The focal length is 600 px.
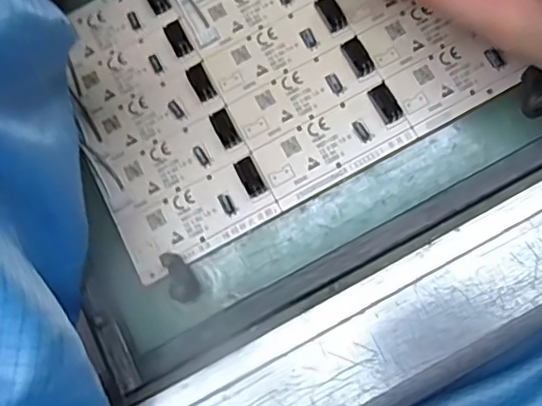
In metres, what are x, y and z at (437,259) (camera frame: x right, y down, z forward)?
(0.066, 0.022, 0.235)

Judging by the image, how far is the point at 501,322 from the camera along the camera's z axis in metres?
0.225

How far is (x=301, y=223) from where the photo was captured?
252 mm

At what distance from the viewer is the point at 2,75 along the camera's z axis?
0.567 feet

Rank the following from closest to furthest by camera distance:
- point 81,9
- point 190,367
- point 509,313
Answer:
point 509,313 < point 190,367 < point 81,9

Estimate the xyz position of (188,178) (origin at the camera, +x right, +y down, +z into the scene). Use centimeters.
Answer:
(-3.5, -1.1, 26.1)

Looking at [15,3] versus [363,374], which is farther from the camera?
[363,374]

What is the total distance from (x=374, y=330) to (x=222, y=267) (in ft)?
0.221

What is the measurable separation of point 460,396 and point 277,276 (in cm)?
24.5

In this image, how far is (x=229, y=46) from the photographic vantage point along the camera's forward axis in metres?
0.266

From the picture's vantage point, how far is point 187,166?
0.858 ft

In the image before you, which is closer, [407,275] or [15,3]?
[15,3]

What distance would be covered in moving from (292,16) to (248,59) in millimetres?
28

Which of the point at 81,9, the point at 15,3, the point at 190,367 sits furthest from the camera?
the point at 81,9

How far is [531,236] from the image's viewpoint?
228mm

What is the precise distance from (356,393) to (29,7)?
0.174 meters

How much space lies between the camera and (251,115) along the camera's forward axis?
0.855ft

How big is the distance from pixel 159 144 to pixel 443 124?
123 millimetres

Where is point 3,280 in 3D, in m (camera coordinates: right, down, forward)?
(-0.077, 0.022, 0.180)

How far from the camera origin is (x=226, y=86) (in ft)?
0.864

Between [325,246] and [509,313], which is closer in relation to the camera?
[509,313]

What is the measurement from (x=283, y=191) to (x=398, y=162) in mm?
50

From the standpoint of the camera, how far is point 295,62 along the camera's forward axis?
261mm
